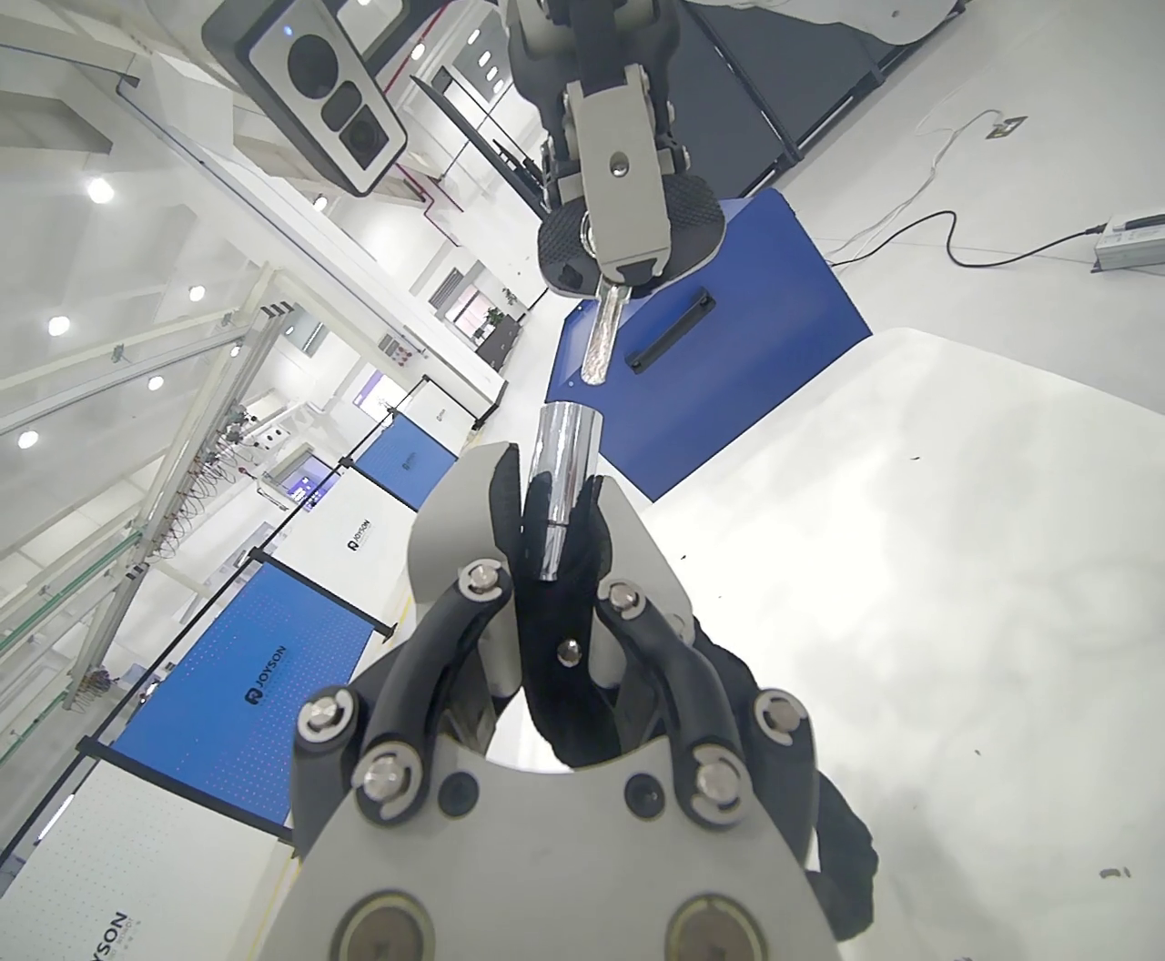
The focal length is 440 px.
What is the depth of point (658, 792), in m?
0.061
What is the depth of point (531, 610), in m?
0.112
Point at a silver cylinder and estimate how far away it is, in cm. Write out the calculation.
Pixel: (568, 429)
Edge pixels: (545, 581), (574, 403)
Size in the image = √((574 − 545)² + (581 − 403)²) = 180 px
Actual size ≈ 5.1 cm
Depth = focal length × actual size / size in the image = 440 × 5.1 / 180 = 12.5 cm
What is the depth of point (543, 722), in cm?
10.9
